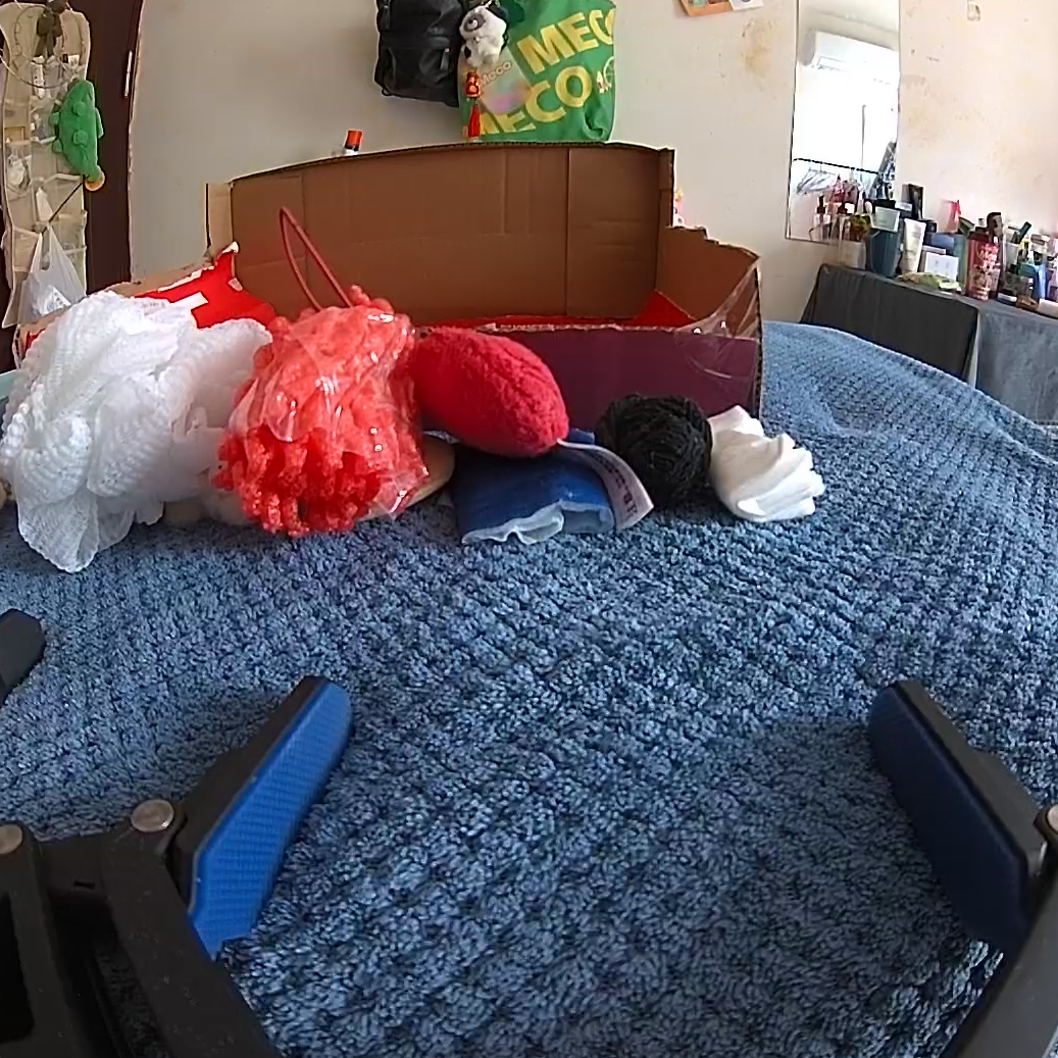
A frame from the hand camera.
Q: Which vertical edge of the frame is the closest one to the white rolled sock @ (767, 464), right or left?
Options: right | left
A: right
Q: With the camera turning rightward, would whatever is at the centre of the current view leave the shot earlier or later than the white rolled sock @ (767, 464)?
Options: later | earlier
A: earlier
